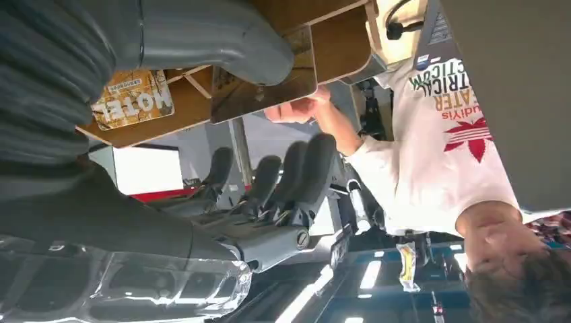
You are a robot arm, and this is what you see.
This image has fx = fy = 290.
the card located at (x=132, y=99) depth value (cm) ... 18.7
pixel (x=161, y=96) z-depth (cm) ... 18.5
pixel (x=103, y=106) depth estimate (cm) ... 19.1
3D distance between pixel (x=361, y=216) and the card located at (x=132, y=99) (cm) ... 195.1
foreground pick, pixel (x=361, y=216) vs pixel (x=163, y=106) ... pixel (x=163, y=106)
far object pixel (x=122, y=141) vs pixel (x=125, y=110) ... pixel (x=122, y=141)
